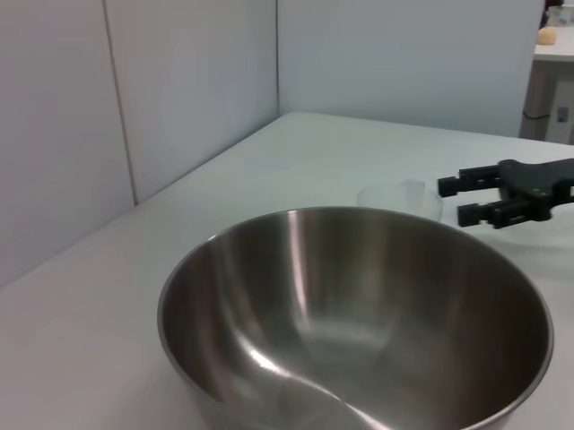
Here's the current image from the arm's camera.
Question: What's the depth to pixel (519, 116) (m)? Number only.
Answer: 0.841

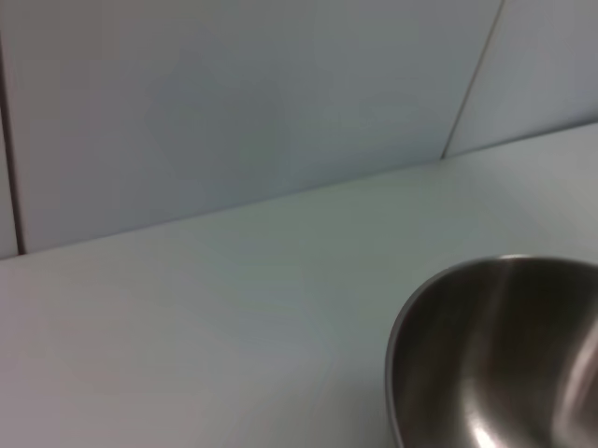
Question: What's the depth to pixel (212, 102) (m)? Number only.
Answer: 0.374

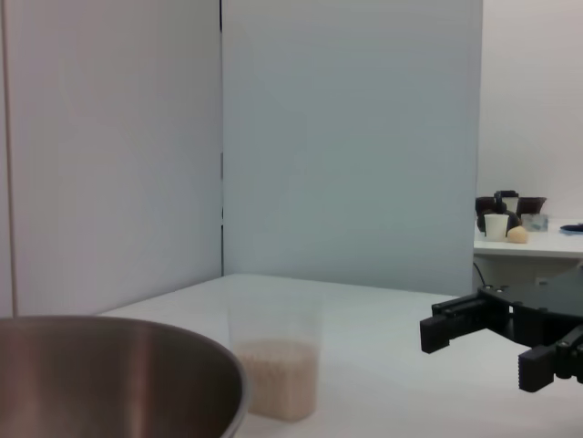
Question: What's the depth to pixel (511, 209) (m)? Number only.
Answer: 1.871

